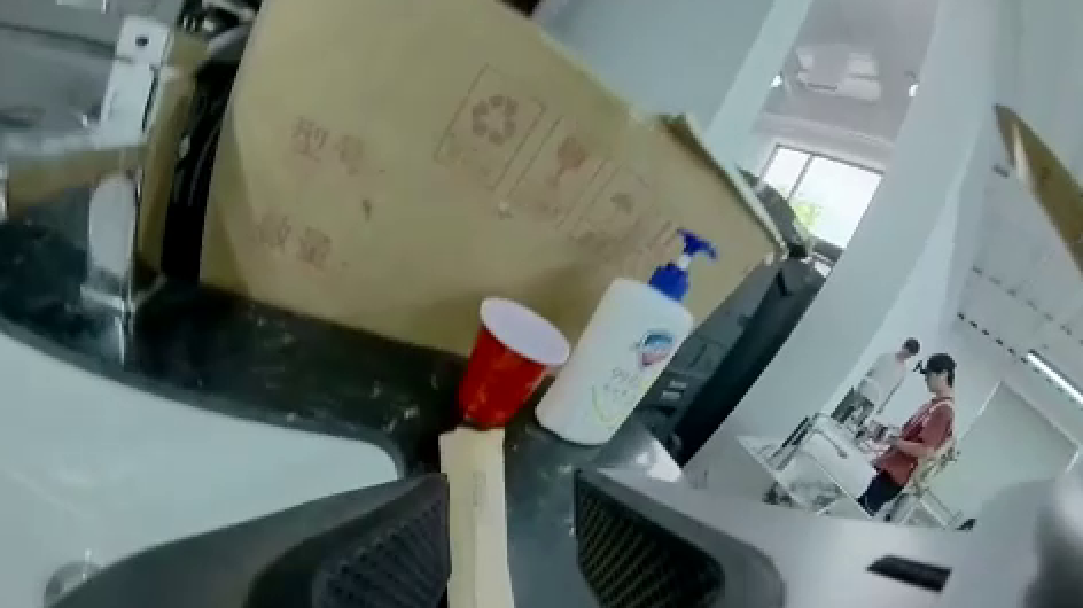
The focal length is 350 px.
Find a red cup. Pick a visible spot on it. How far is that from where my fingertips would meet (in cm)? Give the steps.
Where the fingertips would meet: pixel (530, 471), depth ~ 11.0 cm
Red cup: pixel (512, 365), depth ~ 23.9 cm
Forward = object depth - fingertip depth = 23.9 - 11.0 = 12.9 cm
Right of the fingertips ~ -0.4 cm
Down from the fingertips ~ -1.6 cm
Straight-line distance = sqrt(forward**2 + right**2 + down**2) = sqrt(12.9**2 + (-0.4)**2 + (-1.6)**2) = 13.0 cm
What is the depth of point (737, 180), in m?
0.270
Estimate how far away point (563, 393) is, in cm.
28.5
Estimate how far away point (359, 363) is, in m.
0.258
